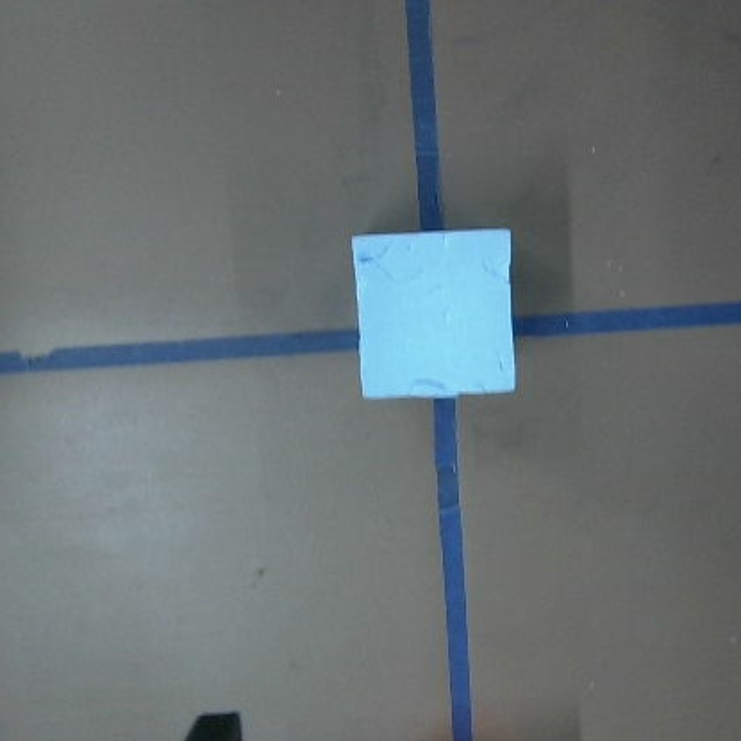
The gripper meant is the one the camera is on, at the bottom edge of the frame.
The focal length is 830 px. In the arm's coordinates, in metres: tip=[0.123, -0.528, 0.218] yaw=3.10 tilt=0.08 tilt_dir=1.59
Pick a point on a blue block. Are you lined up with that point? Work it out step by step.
Blue block: pixel (434, 293)
Going straight down, the gripper lands at: (452, 458)
Offset right in the image ≈ -0.007 m
Offset up in the image ≈ 0.078 m
Image right, in the arm's axes = (cos(yaw), sin(yaw)) = (cos(3.10), sin(3.10)) = (-0.999, 0.042)
Image up, in the arm's axes = (-sin(yaw), cos(yaw)) = (-0.042, -0.999)
Move = offset right * image right + offset up * image up = -0.007 * (-0.999, 0.042) + 0.078 * (-0.042, -0.999) = (0.004, -0.078) m
Target = tip + move = (0.123, -0.528) + (0.004, -0.078) = (0.127, -0.606) m
Length of the move = sqrt(0.004^2 + (-0.078)^2) = 0.078 m
Lined up (within 0.02 m)? 0.078 >= 0.02, so no
